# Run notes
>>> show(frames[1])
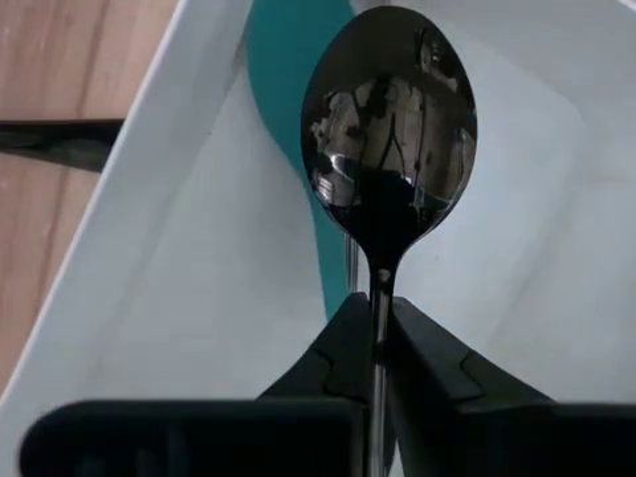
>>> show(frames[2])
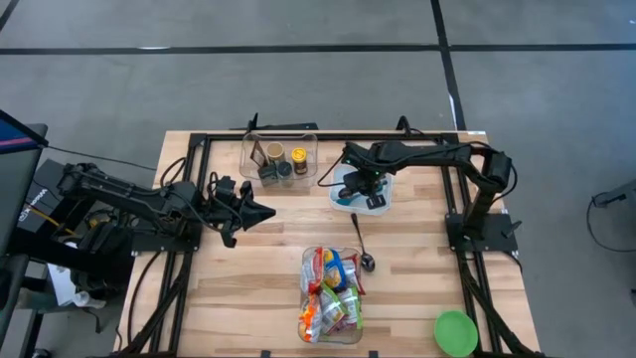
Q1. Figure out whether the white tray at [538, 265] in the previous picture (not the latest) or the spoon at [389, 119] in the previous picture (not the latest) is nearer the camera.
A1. The spoon.

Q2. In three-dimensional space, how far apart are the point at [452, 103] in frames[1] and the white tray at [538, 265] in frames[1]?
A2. 0.092 m.

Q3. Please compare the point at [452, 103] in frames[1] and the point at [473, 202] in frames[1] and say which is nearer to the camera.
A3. The point at [452, 103] in frames[1].

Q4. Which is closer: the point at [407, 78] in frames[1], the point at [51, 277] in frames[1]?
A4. The point at [407, 78] in frames[1].

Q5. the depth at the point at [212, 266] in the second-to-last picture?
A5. 0.151 m.

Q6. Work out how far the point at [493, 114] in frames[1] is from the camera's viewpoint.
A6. 0.146 m.

